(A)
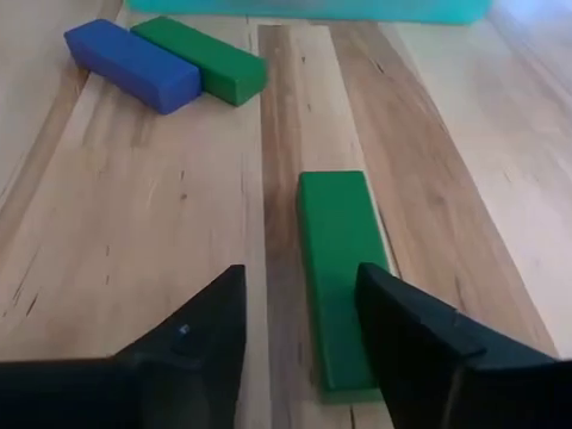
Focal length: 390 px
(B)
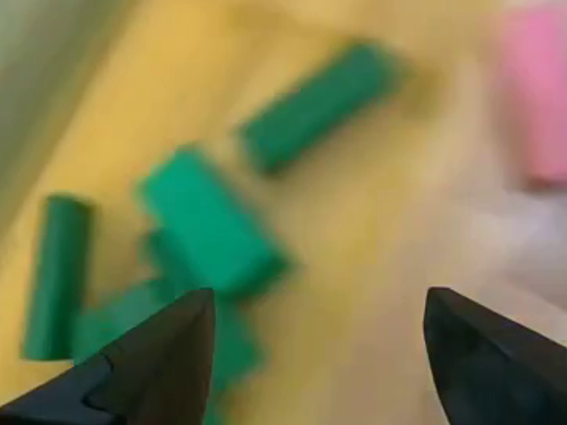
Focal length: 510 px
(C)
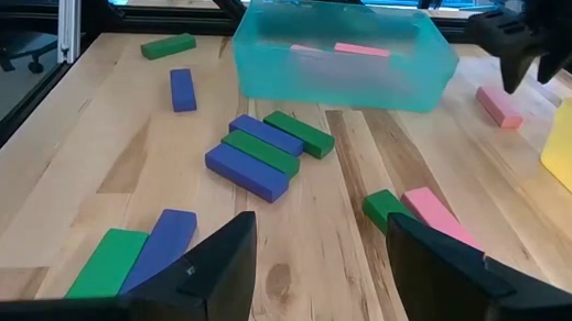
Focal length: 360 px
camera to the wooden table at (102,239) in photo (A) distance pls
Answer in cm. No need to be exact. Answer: about 10 centimetres
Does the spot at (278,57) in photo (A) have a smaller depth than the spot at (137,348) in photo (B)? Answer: nope
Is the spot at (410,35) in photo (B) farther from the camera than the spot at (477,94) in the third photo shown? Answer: nope
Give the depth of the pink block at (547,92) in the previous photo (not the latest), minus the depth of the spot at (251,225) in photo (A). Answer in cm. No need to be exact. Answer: 9 centimetres
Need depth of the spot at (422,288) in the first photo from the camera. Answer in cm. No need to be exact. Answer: about 11 centimetres
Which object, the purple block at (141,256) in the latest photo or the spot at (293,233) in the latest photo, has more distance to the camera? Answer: the spot at (293,233) in the latest photo
